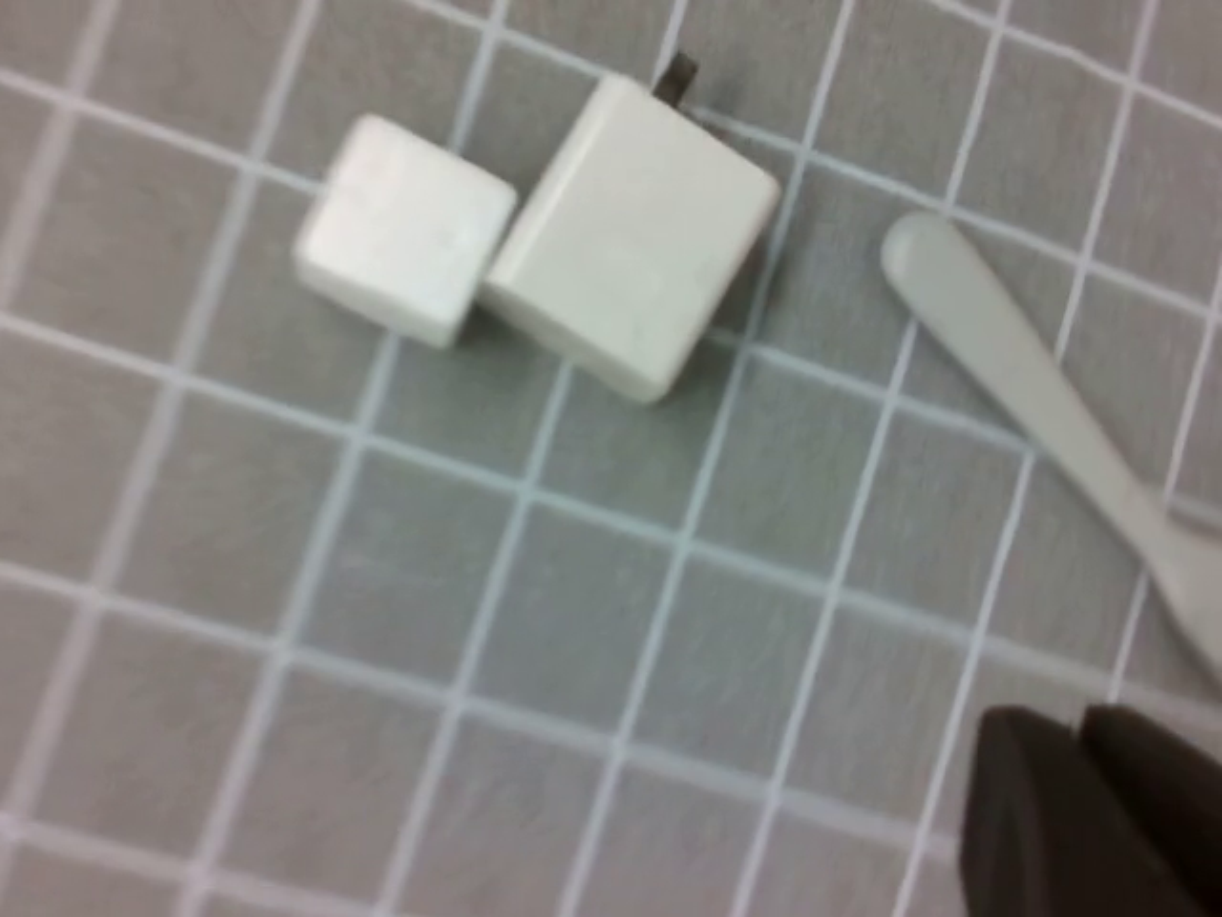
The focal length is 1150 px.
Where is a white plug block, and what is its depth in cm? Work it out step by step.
Location: (405, 224)
Opposite edges: (362, 313), (444, 149)
Size in pixels = sqrt((444 - 362)^2 + (313 - 149)^2) = 183 px
True size: about 3.8 cm
Depth = focal length * true size / size in pixels = 1150 * 3.8 / 183 = 23.9 cm
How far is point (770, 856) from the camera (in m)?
0.275
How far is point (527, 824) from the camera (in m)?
0.263
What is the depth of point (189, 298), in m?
0.253
